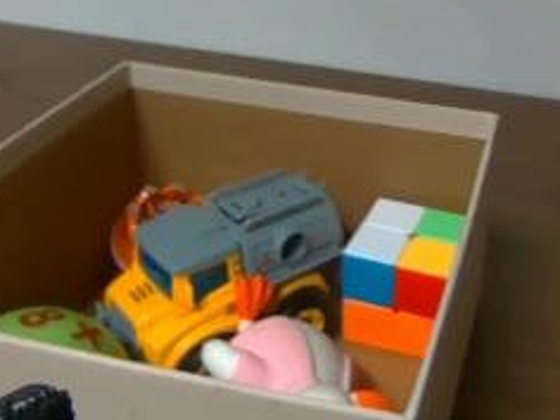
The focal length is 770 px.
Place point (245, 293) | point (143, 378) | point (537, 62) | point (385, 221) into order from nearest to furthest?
1. point (143, 378)
2. point (245, 293)
3. point (385, 221)
4. point (537, 62)

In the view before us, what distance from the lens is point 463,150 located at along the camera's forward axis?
344mm

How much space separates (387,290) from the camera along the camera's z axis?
1.086ft

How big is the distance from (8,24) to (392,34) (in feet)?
1.180

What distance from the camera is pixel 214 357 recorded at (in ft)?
0.965

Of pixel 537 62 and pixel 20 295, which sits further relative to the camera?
pixel 537 62

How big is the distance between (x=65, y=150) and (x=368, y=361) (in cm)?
16.0

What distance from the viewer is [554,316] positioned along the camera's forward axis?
371mm

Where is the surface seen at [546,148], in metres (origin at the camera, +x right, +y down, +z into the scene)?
(0.187, -0.043, 0.517)

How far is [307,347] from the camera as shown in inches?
11.24

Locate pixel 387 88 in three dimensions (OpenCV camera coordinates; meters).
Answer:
(0.086, -0.096, 0.603)

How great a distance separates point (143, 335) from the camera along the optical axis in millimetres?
316

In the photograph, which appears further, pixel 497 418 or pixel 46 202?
pixel 46 202

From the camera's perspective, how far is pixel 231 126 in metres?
0.382

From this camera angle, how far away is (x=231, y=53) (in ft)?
2.163

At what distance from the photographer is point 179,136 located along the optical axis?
1.304ft

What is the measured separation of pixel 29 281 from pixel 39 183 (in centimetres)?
4.1

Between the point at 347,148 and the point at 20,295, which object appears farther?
the point at 347,148

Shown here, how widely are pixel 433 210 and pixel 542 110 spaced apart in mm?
265

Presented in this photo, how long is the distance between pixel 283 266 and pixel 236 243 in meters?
0.027

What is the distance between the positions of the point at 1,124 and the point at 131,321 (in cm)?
30.2

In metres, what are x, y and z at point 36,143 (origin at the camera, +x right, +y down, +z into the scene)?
(-0.095, -0.027, 0.333)

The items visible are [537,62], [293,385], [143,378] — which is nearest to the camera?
[143,378]
